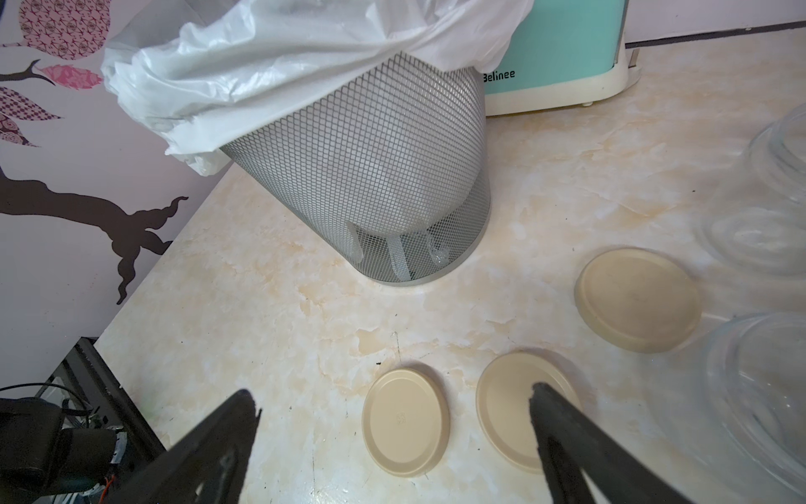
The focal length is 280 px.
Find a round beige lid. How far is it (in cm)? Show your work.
Location: (404, 417)
Edge pixels: (362, 422), (449, 422)
Size in the image = 449 − 362 = 87 px
True size ≈ 8.9 cm
Distance = focal length × true size / size in the image = 280 × 8.9 / 87 = 28.6 cm
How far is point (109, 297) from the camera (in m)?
0.596
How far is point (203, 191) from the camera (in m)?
0.703
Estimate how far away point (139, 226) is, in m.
0.613
